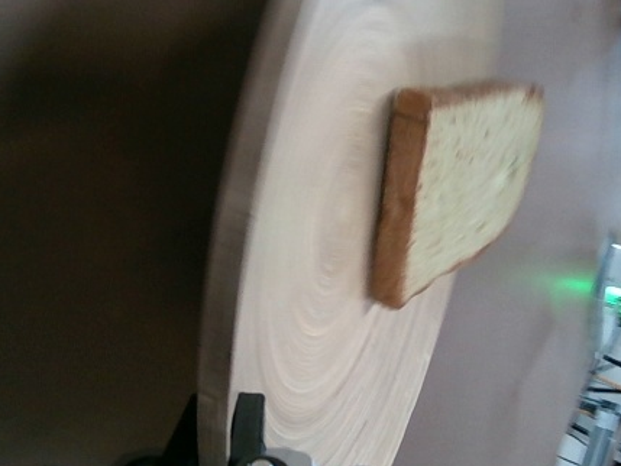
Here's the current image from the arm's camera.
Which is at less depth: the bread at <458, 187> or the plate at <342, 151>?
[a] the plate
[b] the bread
a
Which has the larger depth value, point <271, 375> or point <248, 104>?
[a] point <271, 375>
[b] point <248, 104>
a
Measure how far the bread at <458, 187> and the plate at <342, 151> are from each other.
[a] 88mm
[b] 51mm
a
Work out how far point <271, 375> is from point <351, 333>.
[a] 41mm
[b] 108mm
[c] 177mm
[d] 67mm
d
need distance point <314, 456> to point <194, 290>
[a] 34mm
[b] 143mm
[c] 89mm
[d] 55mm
c
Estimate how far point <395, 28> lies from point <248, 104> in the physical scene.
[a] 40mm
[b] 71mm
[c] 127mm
c
